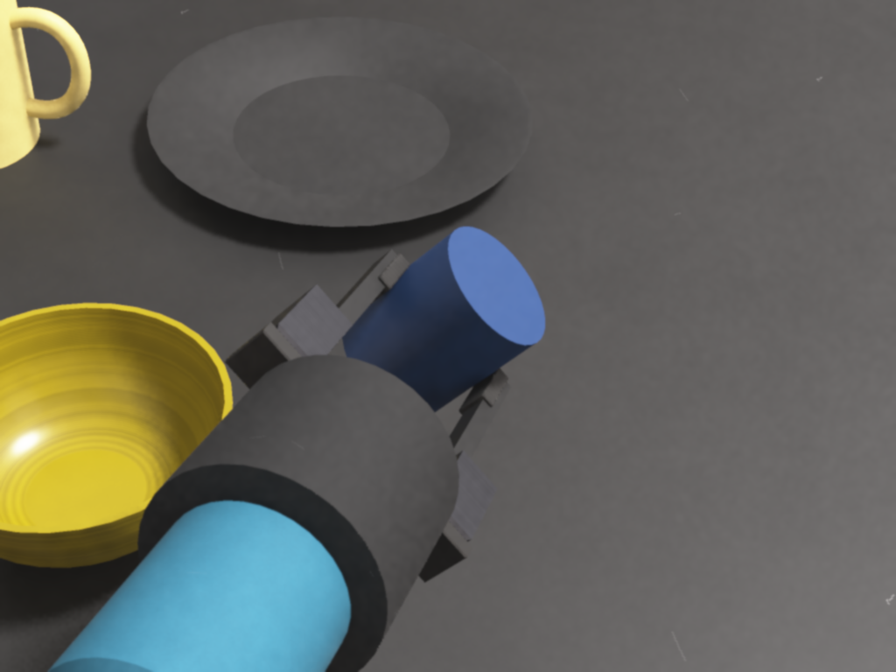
[request] The cylinder @ column 451, row 318 or the bowl @ column 96, row 425, farther from camera? Reply in plain English.
[reply] The bowl is further.
[request] Would you say the spot at column 773, row 69 or the mug @ column 18, row 84 is farther from the camera? Reply in plain English.
[reply] The spot at column 773, row 69 is deeper.
[request] How far does the camera sit from the spot at column 492, row 333? Give it in centimetres. No need to be exact. Reply in plain English.
[reply] Estimated at 45 cm.
[request] how far between the mug @ column 18, row 84 and the spot at column 492, row 333
Give it in centimetres. No need to be exact. Reply in plain English.
[reply] ~38 cm
